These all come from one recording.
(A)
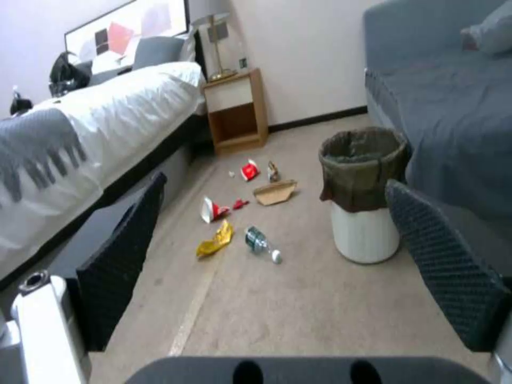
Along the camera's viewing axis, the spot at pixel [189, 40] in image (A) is 2021 millimeters out.
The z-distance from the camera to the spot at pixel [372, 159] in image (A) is 659 millimeters.
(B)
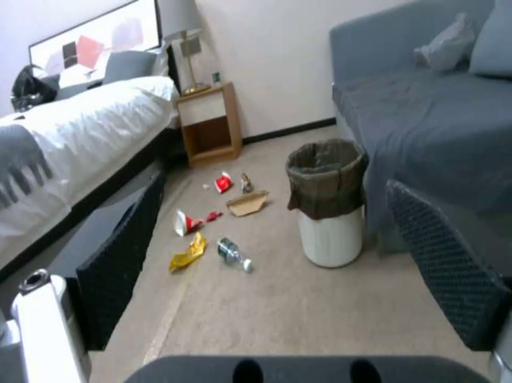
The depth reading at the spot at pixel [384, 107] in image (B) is 955 millimeters.
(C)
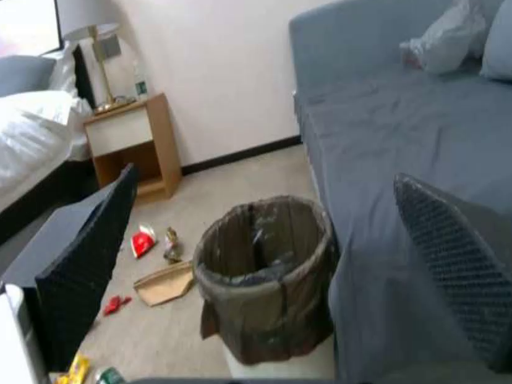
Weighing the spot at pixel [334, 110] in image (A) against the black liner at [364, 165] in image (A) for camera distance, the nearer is the black liner at [364, 165] in image (A).
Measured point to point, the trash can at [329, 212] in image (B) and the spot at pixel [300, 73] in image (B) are 1500 millimeters apart.
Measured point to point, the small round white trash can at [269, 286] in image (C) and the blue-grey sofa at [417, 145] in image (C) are 376 millimeters apart.
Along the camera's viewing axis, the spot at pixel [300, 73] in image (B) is 2052 millimeters out.
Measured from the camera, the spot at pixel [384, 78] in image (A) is 1216 millimeters away.
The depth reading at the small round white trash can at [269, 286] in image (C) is 418 millimeters.
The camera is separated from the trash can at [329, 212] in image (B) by 756 millimeters.
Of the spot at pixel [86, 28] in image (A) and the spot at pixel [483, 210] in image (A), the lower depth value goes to the spot at pixel [483, 210] in image (A).
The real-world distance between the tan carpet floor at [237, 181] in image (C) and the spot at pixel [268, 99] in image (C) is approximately 461 millimeters.
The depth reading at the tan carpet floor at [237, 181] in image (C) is 1637 millimeters.
